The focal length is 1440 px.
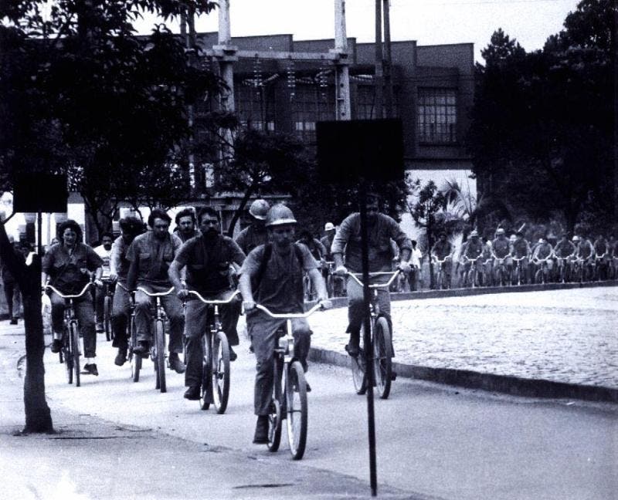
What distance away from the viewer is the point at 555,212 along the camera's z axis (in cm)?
5522

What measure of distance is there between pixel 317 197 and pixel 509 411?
29605mm

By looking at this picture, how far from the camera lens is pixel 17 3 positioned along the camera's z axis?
34.7ft

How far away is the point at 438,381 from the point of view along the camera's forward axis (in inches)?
551

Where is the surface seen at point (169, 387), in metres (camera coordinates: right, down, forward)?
(-1.46, 1.45, 15.14)

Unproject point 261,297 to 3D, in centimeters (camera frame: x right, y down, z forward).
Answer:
(-34, 34, 1022)

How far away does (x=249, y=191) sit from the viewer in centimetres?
3844

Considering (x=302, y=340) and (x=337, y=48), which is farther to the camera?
(x=337, y=48)

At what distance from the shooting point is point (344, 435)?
35.0 feet

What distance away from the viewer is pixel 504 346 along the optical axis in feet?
54.3

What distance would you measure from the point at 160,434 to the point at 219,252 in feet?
8.25

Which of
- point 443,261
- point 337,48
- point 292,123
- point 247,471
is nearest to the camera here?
point 247,471

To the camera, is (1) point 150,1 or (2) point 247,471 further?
(1) point 150,1

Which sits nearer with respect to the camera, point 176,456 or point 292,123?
point 176,456

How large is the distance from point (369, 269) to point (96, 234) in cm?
3378

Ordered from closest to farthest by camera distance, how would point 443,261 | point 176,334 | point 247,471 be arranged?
point 247,471 < point 176,334 < point 443,261

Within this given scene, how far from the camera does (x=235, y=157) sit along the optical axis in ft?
128

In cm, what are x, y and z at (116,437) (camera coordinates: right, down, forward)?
(-148, 144, 1106)

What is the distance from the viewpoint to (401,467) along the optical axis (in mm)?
8891

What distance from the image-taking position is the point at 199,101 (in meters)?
11.9

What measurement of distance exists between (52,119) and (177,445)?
2829 millimetres

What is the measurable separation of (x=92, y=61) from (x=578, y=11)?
3833mm

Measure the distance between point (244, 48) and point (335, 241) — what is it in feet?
169
